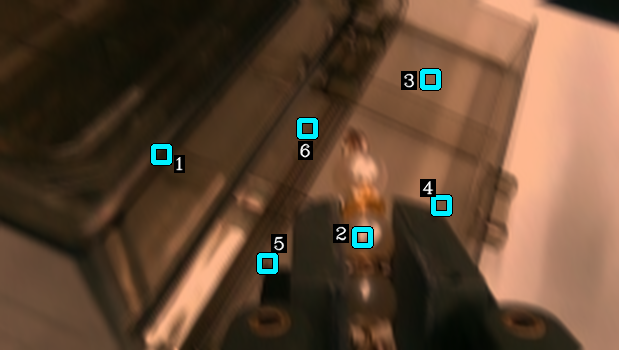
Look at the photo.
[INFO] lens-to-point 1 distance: 2.8 inches.
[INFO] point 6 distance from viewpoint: 6.6 inches.
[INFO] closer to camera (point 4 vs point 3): Point 4.
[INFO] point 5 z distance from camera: 7.0 inches.
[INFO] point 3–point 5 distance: 5.1 inches.
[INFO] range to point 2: 3.9 inches.
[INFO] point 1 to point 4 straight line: 6.0 inches.
